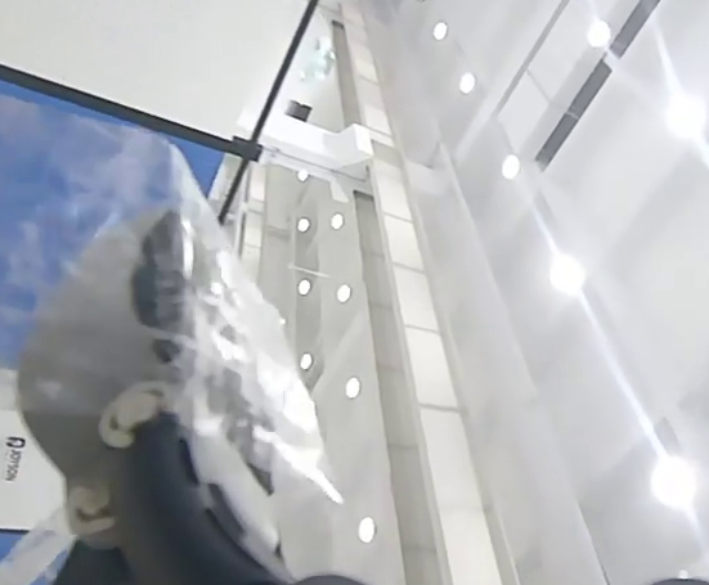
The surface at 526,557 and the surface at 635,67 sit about 4572 millimetres from each other.
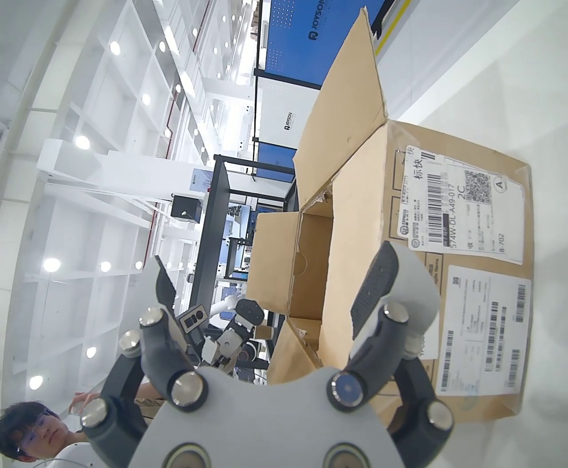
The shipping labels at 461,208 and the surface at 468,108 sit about 198 millimetres from each other.
